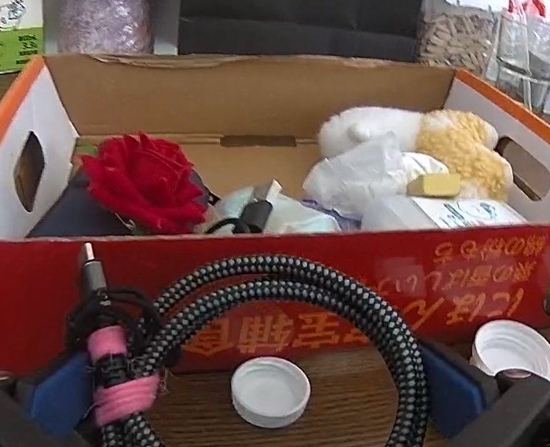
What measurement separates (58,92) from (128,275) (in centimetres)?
23.4

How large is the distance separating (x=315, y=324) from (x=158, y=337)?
80 millimetres

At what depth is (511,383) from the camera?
10.0 cm

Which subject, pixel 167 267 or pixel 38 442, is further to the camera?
pixel 167 267

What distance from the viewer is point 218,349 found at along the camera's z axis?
0.20 meters

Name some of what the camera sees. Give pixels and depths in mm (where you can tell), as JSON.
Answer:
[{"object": "coiled braided cable", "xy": [292, 292]}, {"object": "red cardboard box", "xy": [405, 306]}, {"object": "plush toy", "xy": [456, 149], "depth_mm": 301}]

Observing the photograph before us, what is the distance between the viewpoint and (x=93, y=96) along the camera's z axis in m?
0.36

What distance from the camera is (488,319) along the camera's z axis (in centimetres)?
23.2

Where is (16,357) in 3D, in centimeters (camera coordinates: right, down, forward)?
(-9.9, 5.2, 18.3)

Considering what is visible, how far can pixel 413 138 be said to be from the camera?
1.090 ft

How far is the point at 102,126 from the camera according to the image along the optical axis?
0.37 meters

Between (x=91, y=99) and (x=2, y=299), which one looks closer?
(x=2, y=299)

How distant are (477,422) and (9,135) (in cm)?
24.1

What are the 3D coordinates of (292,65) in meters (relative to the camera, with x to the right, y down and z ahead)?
(0.013, -0.114, 0.375)

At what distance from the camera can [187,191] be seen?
224 mm

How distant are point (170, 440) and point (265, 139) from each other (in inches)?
10.37

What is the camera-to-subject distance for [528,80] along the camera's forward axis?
1.777ft

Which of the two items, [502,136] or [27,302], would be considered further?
[502,136]
